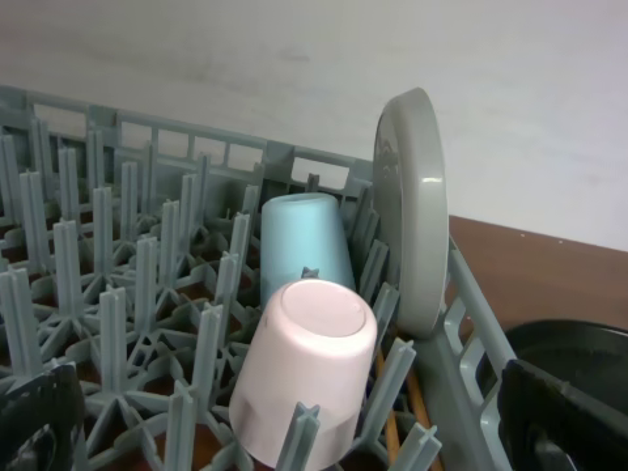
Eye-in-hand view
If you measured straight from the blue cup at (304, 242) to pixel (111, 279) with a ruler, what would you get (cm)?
16.5 cm

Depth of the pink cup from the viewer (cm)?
20.3 cm

